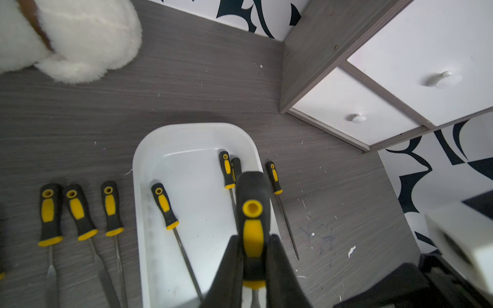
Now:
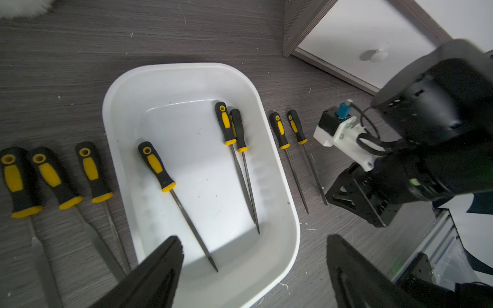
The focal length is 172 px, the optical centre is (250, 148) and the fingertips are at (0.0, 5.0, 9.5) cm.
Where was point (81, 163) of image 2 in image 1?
[103, 199]
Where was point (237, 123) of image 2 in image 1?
[237, 169]
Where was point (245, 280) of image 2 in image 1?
out of view
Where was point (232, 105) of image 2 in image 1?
[233, 154]
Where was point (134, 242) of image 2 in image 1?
[140, 277]
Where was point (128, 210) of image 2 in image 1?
[139, 245]
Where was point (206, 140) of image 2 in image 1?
[209, 183]
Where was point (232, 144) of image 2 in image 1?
[231, 188]
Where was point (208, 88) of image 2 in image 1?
[215, 140]
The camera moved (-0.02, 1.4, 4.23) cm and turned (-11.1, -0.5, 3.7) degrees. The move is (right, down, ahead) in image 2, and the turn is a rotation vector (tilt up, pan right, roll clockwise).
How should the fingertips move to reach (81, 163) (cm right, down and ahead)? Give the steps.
In image 1: (103, 199)
Lens distortion: small
Corrected for the turn = (103, 199) rotated by (11.1, 0.5, -3.7) degrees = (114, 173)
Parallax in x = 114 − 81 = 33 px
Pixels from centre = 114 − 250 = -136 px
Depth = (focal length × move right − pixels from centre × move ahead) / parallax = (172 × (-0.02) − (-136) × 4.23) / 33 = (-3.44 − (-575.28)) / 33 = 571.84 / 33 = 17.3 cm
Right of the camera = (x − centre x) × depth / focal length = (81 − 250) × 17.3 / 172 = -17.0 cm
Down from the camera = (y − centre y) × depth / focal length = (163 − 148) × 17.3 / 172 = 1.5 cm
Offset = (right, down, depth) − fingertips = (-17.0, 1.5, 17.3) − (0.0, 5.0, 9.5) = (-17.0, -3.5, 7.8) cm
Is that point where the fingertips would close? no
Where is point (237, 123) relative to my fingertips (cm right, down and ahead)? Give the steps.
In image 1: (237, 169)
Lens distortion: small, but non-square pixels can throw off triangulation
Depth by eye ≈ 25.0 cm
Right of the camera ≈ -1.9 cm
Down from the camera ≈ -3.4 cm
Offset = (right, down, depth) − fingertips = (-1.9, -3.4, 25.0) − (0.0, 5.0, 9.5) = (-1.9, -8.4, 15.5) cm
Is that point where the fingertips would close? no
